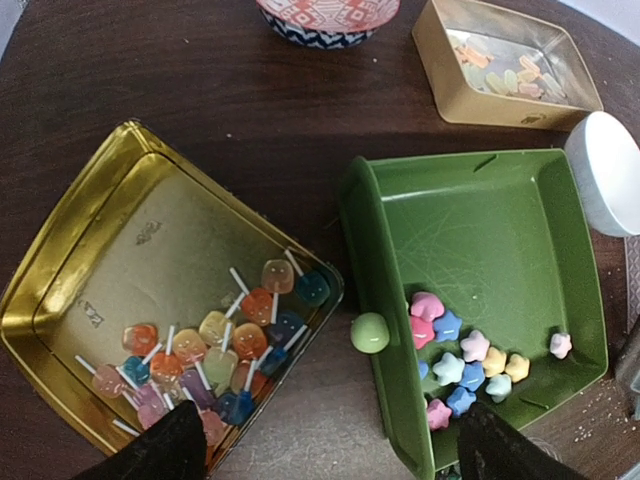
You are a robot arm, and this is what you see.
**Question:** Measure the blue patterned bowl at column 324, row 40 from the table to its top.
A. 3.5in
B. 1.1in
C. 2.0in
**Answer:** C

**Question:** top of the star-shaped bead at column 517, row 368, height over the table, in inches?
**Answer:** 0.6in

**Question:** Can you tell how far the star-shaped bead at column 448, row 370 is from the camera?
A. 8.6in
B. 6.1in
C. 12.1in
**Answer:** A

